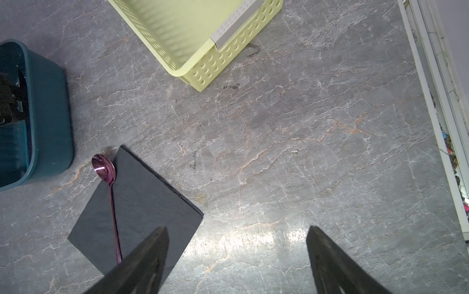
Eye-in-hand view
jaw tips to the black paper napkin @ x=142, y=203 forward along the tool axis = 154mm
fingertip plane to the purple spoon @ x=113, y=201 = 164mm
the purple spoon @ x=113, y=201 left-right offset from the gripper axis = left by 225mm
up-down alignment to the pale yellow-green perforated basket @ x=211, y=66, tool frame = up by 70mm
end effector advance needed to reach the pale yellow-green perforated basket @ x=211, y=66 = 207mm
